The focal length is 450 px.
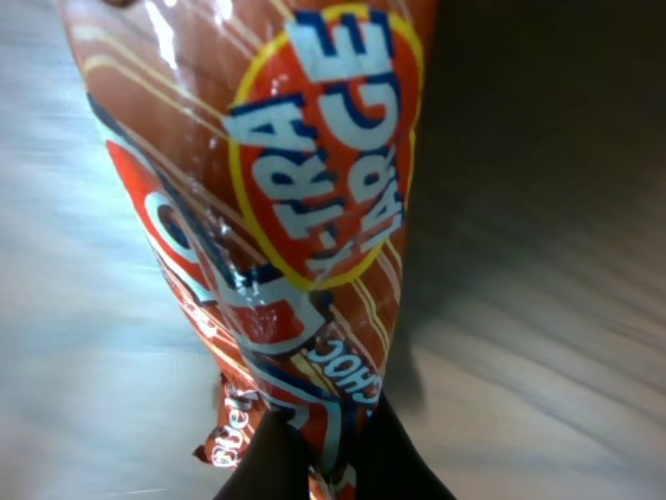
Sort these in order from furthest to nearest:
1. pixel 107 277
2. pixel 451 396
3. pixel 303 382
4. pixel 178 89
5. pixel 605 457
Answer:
1. pixel 605 457
2. pixel 451 396
3. pixel 107 277
4. pixel 303 382
5. pixel 178 89

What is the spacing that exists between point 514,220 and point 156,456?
0.117 metres

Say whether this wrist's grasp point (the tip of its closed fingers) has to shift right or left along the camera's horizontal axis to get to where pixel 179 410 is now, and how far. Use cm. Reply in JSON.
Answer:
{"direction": "left", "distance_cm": 3.7}

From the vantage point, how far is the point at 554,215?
8.4 cm

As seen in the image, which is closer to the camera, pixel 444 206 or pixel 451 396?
pixel 444 206

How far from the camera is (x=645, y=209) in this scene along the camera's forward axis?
8.5cm

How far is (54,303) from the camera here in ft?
0.302

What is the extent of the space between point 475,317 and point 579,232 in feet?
0.089

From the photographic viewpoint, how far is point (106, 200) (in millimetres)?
78

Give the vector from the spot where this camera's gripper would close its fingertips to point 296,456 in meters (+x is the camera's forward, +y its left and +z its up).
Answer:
(-0.027, 0.002, 0.003)

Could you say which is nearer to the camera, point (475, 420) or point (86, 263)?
point (86, 263)

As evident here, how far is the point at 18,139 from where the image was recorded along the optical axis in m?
0.071

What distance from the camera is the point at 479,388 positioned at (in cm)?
11.6

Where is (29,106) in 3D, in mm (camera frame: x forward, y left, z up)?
(68, 47, 22)

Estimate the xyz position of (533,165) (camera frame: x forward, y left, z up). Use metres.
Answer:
(0.078, -0.034, 0.014)

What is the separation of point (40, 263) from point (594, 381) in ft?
0.430

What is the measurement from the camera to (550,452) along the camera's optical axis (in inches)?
5.36

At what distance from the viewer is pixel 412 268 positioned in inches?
3.56

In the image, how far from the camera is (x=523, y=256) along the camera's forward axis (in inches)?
3.55

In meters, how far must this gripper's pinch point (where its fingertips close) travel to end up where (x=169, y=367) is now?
0.038

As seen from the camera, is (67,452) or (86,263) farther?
(67,452)

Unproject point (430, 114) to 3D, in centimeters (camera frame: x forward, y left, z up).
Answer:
(7.2, -1.5, 2.1)

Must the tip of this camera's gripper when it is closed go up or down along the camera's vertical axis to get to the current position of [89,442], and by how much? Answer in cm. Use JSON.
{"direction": "down", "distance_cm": 2.0}

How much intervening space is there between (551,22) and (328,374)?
0.060 metres

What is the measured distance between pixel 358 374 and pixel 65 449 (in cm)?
10.5

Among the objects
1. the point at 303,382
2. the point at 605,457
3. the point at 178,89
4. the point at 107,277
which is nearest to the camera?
the point at 178,89

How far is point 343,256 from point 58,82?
0.165 feet
